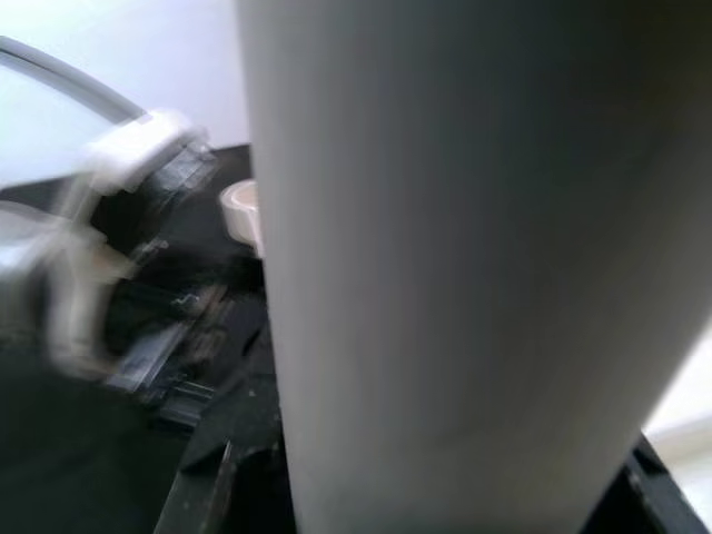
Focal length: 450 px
Compute the norm of the vector from point (174, 325) to point (475, 463). Measure in millimeters. Just the number.
165
Which one's nearer, point (71, 214) or point (475, 463)?
point (475, 463)
Give the depth of point (444, 205) relative to the camera. Measure in millimeters. Just the number.
40
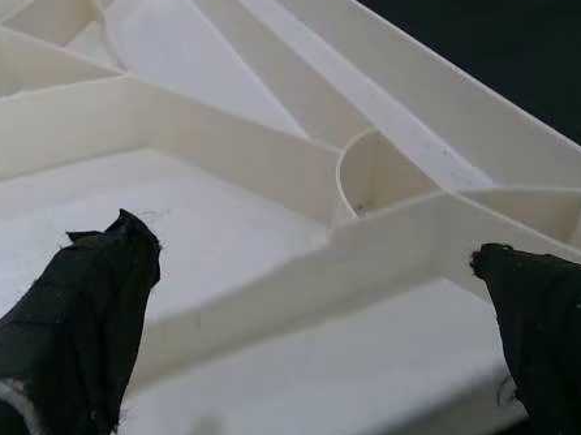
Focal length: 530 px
Compute the norm of the vector from point (115, 362) to point (116, 24). Measure in millimeters. Just the number.
315
Which one's nearer, point (11, 211) or point (69, 249)?
point (69, 249)
Give the depth of point (116, 24) relative to the camera. Measure in millimeters. Just the number.
345
